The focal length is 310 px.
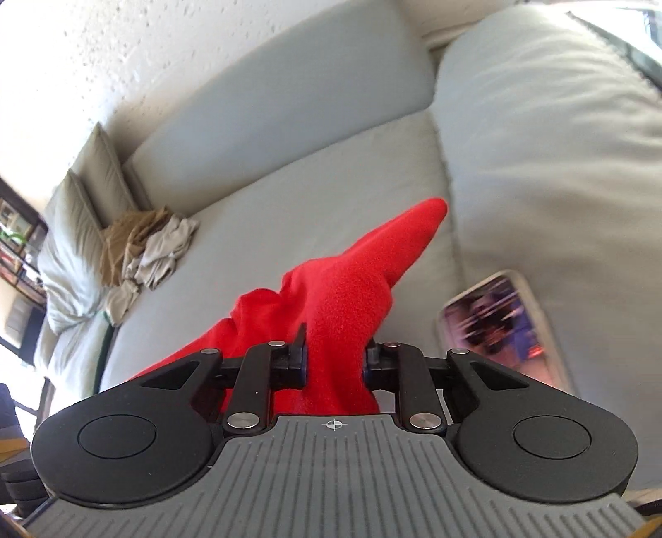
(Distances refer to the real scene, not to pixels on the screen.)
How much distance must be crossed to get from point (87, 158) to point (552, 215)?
1.16 meters

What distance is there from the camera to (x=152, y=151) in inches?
28.79

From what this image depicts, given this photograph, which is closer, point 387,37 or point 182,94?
point 387,37

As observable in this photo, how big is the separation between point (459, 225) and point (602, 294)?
18.1 cm

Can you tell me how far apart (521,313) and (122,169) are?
3.619 feet

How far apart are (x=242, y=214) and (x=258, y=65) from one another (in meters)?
0.32

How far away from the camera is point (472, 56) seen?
377mm

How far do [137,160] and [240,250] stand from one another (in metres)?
0.60

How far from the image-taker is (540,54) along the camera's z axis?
0.26 m

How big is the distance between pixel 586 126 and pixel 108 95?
1146 mm

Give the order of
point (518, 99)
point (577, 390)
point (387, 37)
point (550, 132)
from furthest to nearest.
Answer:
point (387, 37), point (518, 99), point (550, 132), point (577, 390)

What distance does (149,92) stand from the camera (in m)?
0.68

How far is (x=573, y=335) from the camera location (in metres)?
0.17

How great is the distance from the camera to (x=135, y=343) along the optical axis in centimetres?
54.0

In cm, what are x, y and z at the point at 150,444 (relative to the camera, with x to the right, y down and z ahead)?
(-3.7, 3.6, 4.5)

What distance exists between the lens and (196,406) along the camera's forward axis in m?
0.06

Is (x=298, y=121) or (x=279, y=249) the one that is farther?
(x=298, y=121)

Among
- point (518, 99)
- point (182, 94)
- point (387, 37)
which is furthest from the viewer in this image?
point (182, 94)

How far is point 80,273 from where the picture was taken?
0.80 meters

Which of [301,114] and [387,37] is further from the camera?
[301,114]

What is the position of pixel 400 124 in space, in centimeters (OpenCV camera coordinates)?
(10.9, -24.3, 49.9)

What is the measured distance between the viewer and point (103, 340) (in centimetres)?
63.2

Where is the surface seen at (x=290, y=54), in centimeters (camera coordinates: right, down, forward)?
(-9.4, -40.6, 49.9)
